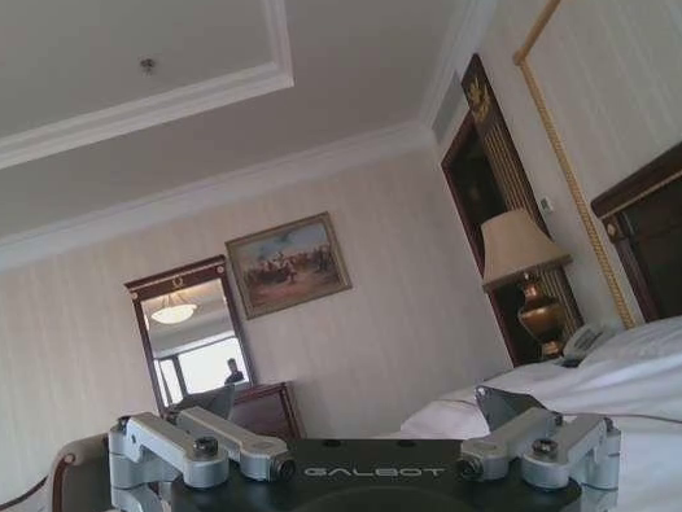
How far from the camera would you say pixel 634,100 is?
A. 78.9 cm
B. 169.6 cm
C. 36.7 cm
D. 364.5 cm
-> B. 169.6 cm
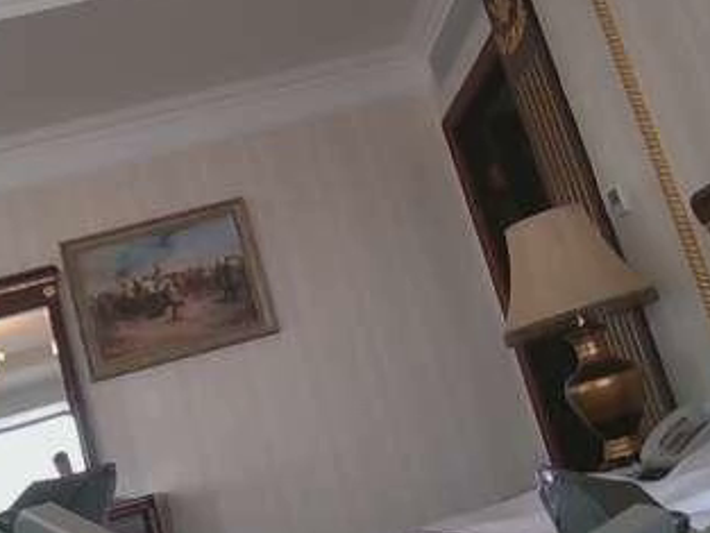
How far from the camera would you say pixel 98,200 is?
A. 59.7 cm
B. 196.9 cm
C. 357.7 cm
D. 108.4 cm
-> C. 357.7 cm
